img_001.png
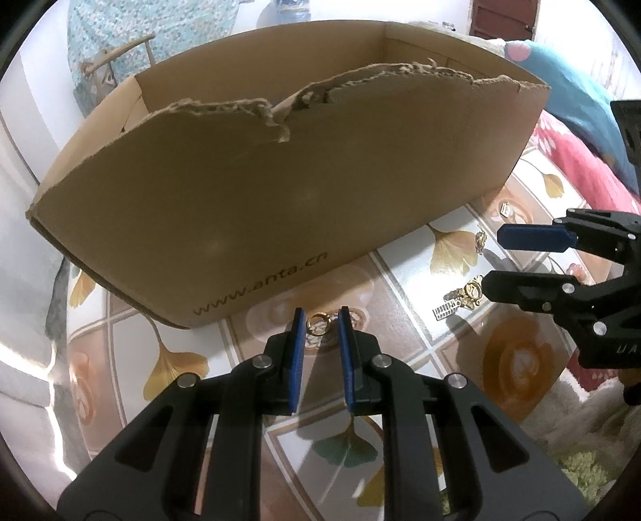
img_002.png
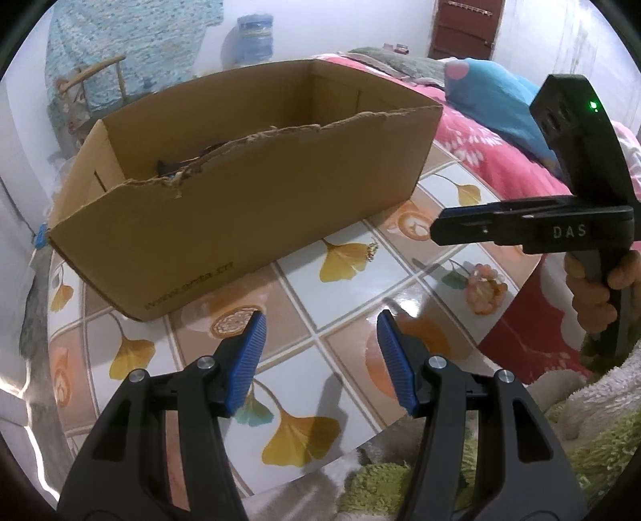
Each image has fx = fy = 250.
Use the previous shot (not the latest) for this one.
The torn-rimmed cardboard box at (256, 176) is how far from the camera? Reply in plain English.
It's about 6.6cm away.
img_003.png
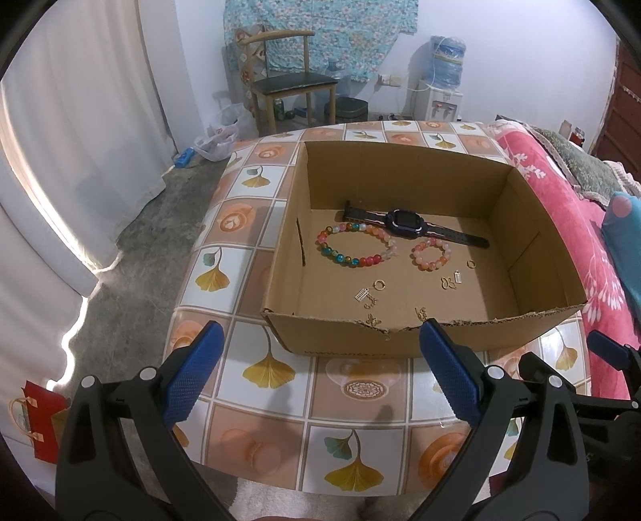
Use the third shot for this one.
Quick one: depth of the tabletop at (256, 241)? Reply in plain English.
The tabletop at (256, 241) sits about 32.8cm away.
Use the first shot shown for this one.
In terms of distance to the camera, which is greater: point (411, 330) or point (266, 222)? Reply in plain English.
Point (411, 330) is more distant.
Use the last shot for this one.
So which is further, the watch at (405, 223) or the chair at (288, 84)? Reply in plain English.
Looks like the chair.
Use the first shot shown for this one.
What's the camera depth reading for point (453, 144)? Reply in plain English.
Roughly 9.7cm.
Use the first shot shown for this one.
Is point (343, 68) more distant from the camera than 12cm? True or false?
true
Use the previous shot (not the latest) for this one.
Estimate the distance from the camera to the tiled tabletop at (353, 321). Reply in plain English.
Depth: 17.2cm.
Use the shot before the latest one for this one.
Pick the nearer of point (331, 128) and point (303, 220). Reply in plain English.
point (331, 128)
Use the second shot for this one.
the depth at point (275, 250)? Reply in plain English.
Roughly 18.9cm from the viewpoint.
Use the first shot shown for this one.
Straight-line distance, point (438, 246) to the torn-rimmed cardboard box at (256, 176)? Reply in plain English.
Around 13.1cm, point to point.
